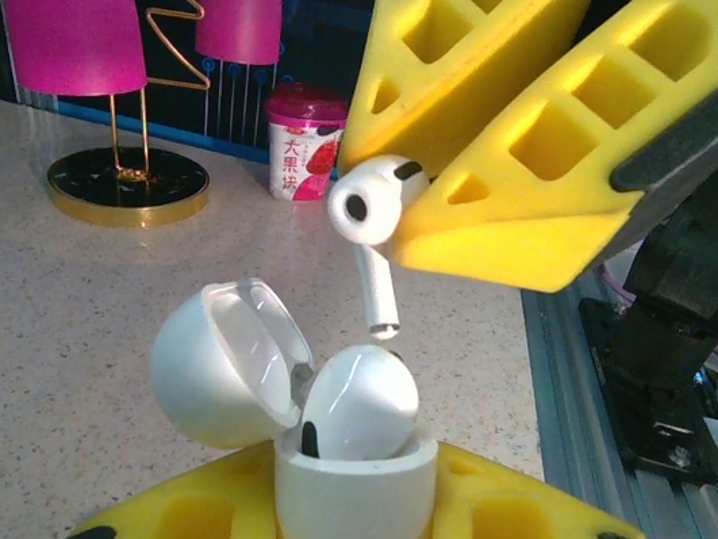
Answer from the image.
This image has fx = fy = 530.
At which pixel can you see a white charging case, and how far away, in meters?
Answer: [353, 499], 0.06 m
